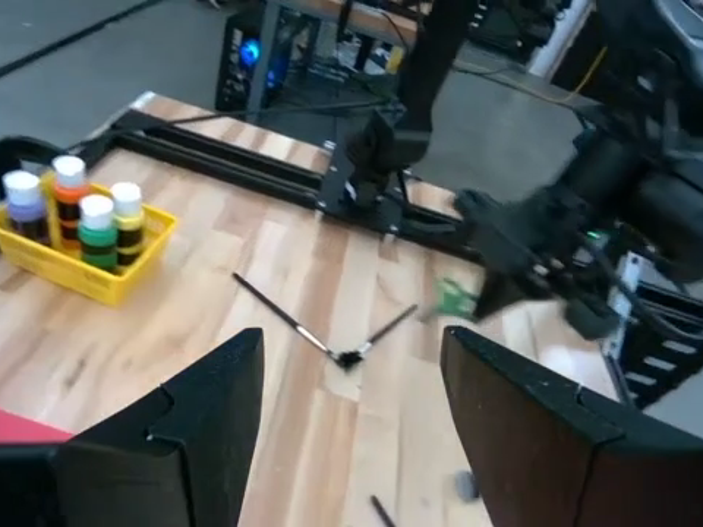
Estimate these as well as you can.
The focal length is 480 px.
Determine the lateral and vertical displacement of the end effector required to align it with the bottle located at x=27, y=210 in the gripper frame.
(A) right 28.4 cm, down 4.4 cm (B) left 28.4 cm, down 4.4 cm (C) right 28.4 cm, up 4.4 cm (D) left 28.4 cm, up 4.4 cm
B
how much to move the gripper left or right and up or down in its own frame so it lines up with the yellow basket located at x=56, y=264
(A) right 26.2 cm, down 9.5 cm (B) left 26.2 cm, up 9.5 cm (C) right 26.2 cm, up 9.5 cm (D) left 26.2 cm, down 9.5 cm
D
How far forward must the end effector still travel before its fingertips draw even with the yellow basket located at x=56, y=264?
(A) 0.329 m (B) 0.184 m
A
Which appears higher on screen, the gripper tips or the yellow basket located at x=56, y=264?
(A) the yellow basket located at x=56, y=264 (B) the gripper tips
A
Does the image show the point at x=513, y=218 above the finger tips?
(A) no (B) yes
B
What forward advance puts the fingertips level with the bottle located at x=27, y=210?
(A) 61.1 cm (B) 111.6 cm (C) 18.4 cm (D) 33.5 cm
D
